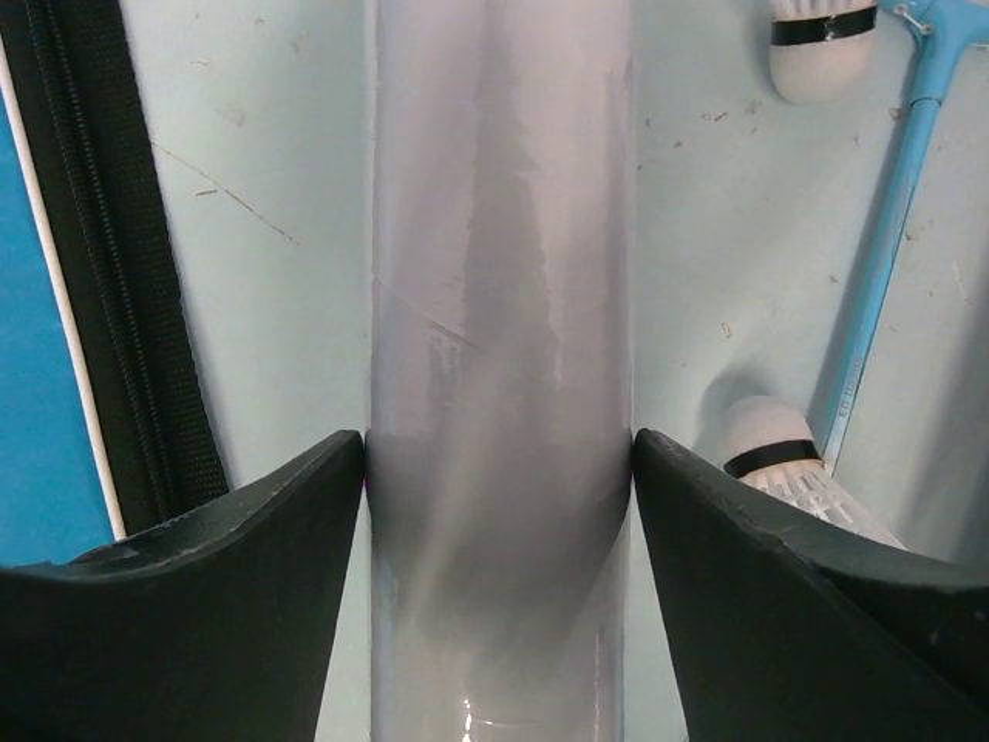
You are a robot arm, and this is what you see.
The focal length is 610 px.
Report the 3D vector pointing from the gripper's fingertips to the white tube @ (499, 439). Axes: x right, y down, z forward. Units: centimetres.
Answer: (0.1, -0.3, -1.8)
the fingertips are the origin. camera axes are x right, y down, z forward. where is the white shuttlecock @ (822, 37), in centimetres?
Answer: (8.9, -10.9, 1.4)
